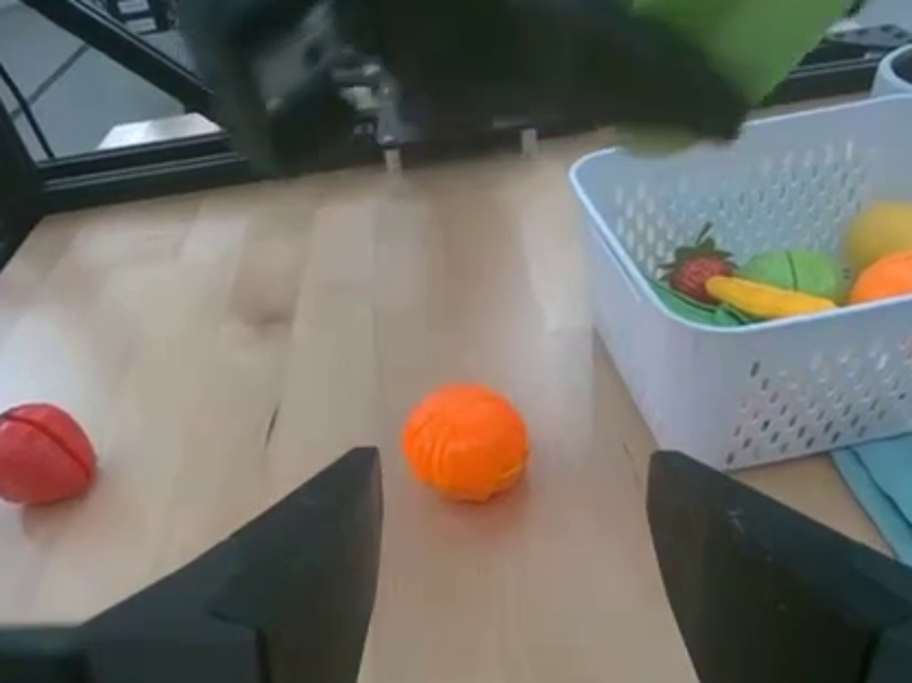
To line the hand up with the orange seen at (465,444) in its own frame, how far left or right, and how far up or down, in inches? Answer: Left 0.3 in; down 2.8 in
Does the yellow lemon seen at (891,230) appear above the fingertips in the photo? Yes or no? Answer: Yes
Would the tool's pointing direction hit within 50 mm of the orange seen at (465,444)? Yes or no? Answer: No
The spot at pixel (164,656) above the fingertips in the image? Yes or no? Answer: No
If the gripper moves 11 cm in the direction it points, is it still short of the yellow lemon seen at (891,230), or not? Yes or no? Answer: Yes
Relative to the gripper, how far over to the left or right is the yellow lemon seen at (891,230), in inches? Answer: Right 7.9 in
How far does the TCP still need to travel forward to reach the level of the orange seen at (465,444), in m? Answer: 0.160 m
